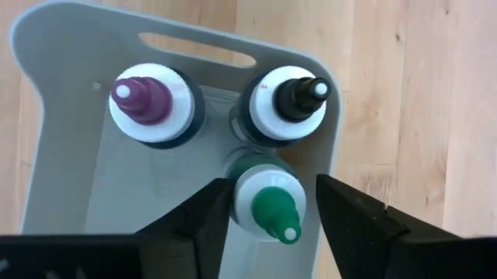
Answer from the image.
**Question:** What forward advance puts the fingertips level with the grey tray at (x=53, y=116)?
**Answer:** 0.025 meters more.

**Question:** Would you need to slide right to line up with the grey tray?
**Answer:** no

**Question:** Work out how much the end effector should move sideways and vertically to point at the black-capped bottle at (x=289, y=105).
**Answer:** I'd say 0.002 meters right and 0.038 meters up.

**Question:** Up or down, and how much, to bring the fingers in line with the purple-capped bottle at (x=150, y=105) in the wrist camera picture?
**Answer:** Looks like 0.040 meters up.

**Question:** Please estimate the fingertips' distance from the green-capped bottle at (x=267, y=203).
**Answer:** roughly 0.027 meters

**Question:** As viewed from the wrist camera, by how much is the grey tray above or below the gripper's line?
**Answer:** Roughly 0.023 meters up.

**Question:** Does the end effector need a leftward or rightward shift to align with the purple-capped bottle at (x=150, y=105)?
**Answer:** Left, no doubt.

